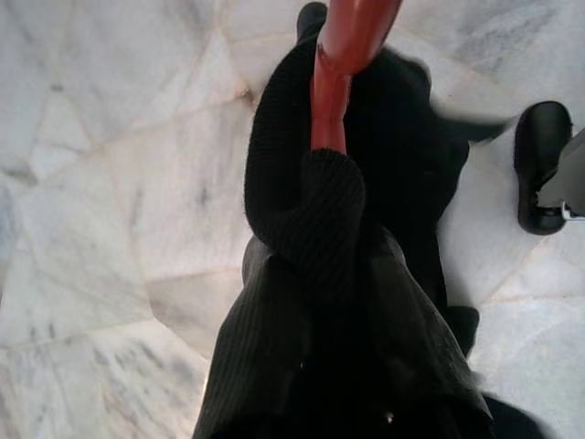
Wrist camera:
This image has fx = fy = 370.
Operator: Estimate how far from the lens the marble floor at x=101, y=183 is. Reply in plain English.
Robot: The marble floor at x=101, y=183 has a depth from the camera of 81.6 centimetres.
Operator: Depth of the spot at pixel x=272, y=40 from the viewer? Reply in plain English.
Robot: The spot at pixel x=272, y=40 lies at roughly 63.4 centimetres from the camera.
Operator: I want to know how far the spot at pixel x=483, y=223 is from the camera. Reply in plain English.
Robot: The depth at the spot at pixel x=483, y=223 is 61.4 centimetres.
